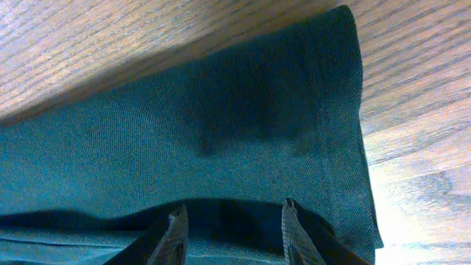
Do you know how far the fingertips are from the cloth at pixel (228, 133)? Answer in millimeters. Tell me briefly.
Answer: The cloth at pixel (228, 133) lies roughly 44 millimeters from the fingertips.
